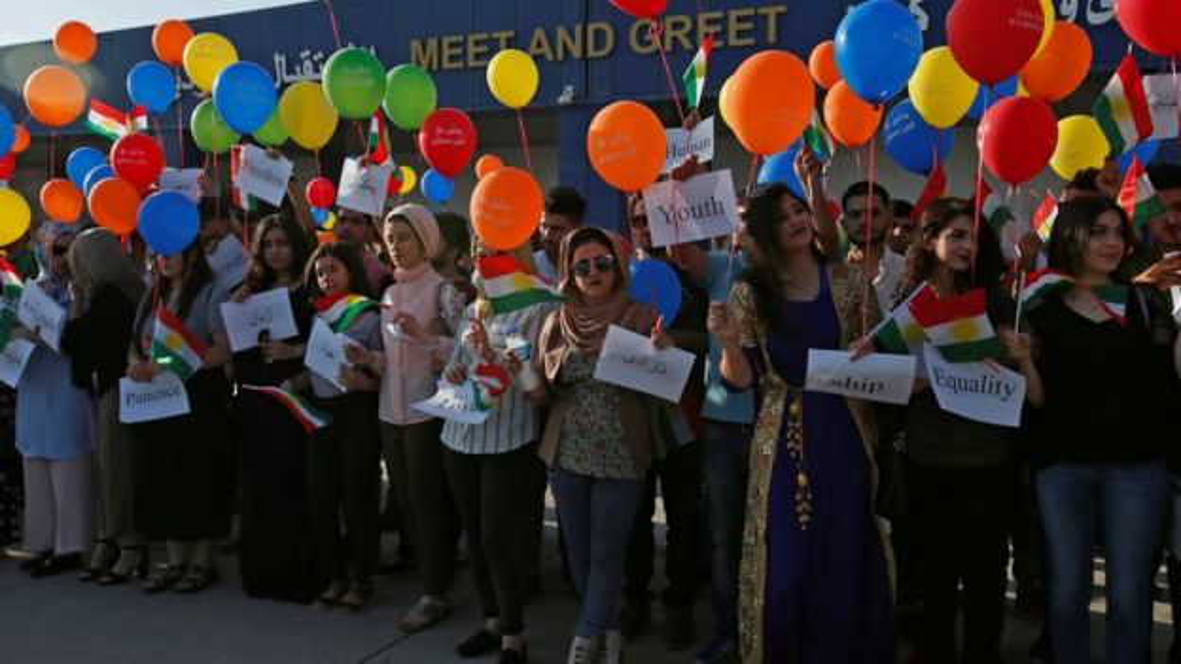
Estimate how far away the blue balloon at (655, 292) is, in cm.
343.4
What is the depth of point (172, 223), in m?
4.16
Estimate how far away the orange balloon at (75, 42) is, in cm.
639.1
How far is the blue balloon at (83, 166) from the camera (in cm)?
650.4
